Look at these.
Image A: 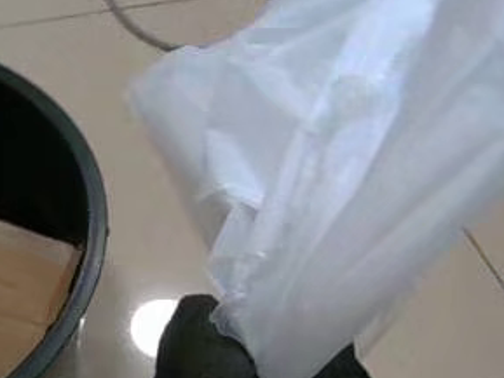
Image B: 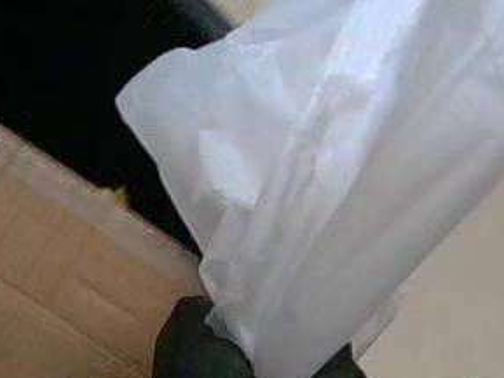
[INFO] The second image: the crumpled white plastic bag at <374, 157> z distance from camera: 0.08 m
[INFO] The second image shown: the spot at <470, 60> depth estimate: 0.08 m
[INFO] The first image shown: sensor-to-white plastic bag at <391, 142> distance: 0.08 m
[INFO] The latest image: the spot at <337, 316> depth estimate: 0.07 m
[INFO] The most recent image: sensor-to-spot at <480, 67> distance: 0.08 m
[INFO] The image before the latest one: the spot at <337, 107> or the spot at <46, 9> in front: The spot at <337, 107>
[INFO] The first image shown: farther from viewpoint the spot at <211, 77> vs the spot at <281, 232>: The spot at <211, 77>
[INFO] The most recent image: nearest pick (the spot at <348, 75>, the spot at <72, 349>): The spot at <348, 75>
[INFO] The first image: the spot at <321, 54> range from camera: 0.10 m
